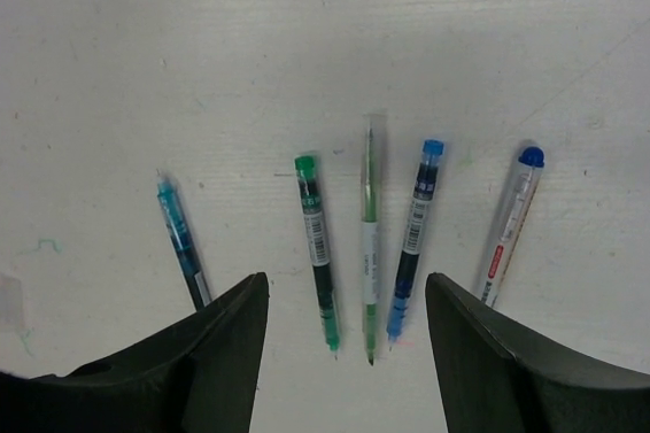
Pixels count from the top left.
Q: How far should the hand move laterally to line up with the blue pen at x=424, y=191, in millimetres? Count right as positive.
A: 37
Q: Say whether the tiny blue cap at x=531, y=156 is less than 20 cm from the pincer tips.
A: Yes.
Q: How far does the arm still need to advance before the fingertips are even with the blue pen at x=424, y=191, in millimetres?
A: 63
